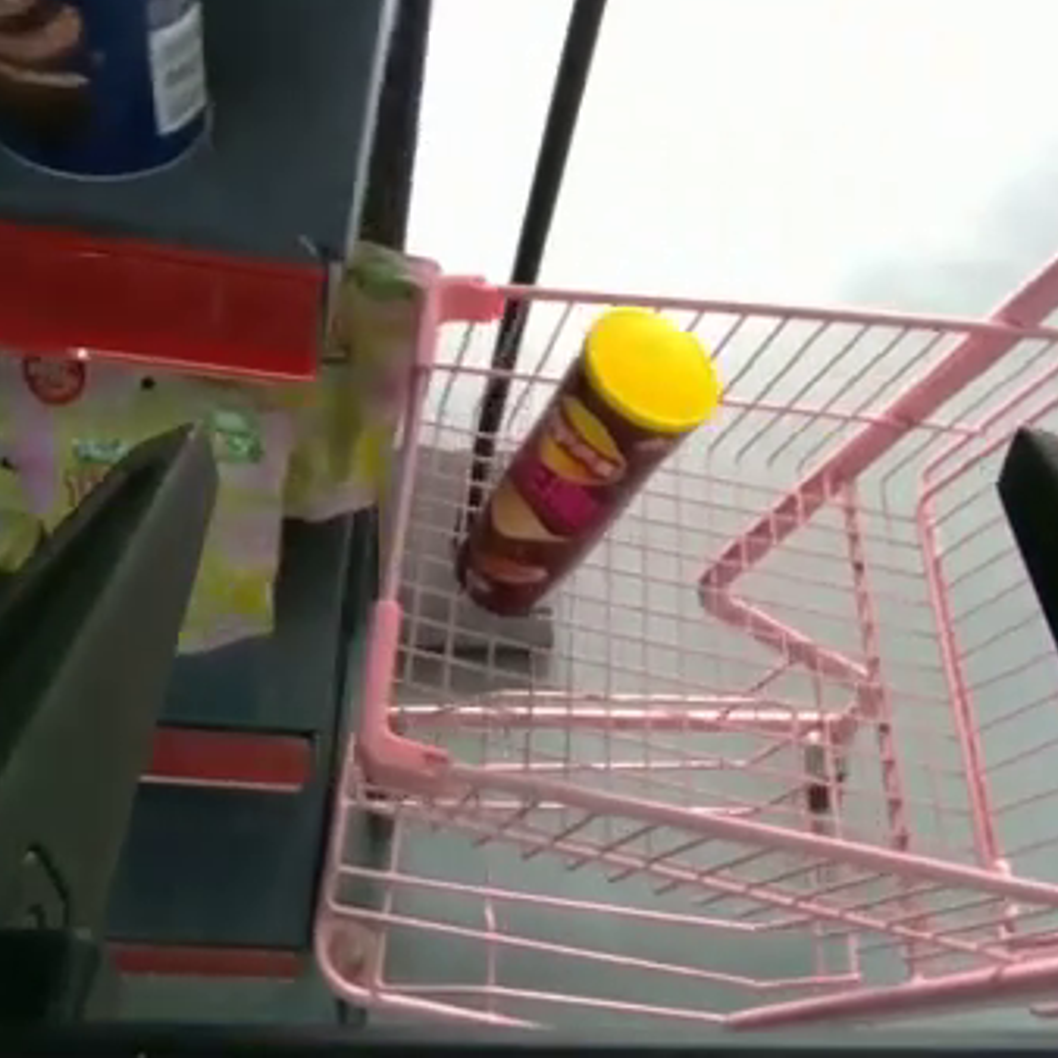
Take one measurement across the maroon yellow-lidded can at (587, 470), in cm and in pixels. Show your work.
True size ≈ 6.2 cm
Endpoints: (527, 434), (632, 497)
Apparent size = √((632 - 527)² + (497 - 434)²) = 122 px
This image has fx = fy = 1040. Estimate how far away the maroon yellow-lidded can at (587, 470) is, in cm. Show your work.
Depth = focal length × true size / apparent size = 1040 × 6.2 / 122 = 52.9 cm
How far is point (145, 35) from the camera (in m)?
0.279
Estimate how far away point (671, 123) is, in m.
2.019
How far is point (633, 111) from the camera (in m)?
2.014
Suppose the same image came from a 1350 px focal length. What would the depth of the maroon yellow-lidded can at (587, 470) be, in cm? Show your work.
Depth = focal length × true size / apparent size = 1350 × 6.2 / 122 = 68.6 cm
